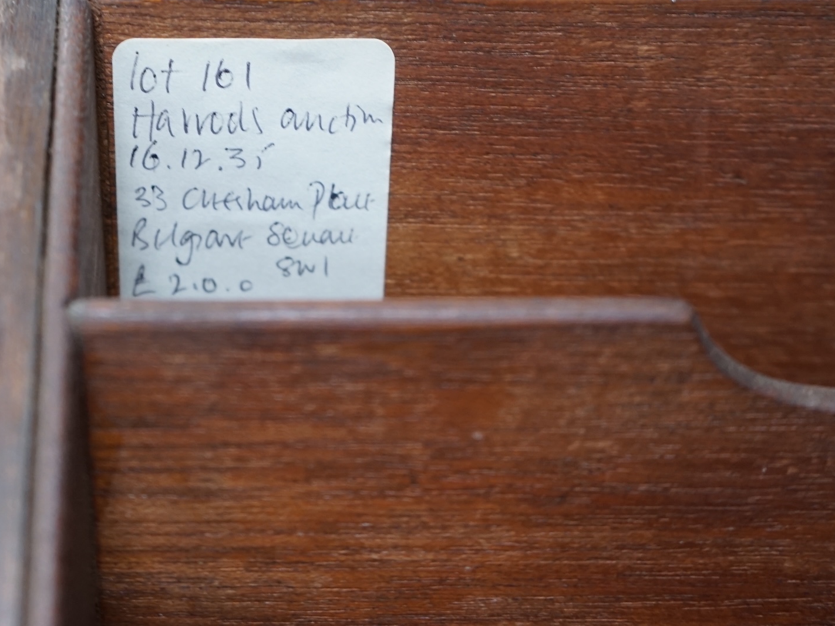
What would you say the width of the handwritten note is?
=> 38 millimeters
